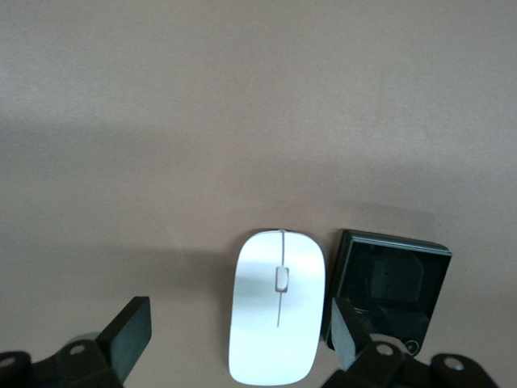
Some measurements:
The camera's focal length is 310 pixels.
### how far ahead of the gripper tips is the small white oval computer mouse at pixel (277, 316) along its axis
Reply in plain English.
Along the gripper's pointing direction, the small white oval computer mouse at pixel (277, 316) lies ahead of the fingertips by 0.9 inches.

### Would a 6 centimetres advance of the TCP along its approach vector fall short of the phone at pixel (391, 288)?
Nope.

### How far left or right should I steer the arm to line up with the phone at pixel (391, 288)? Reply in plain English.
Compared with the fingertips, the phone at pixel (391, 288) sits off to the side by 3.8 inches to the right.

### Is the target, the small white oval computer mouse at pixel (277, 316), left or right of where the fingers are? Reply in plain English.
In this image, the small white oval computer mouse at pixel (277, 316) sits on the gripper's right.

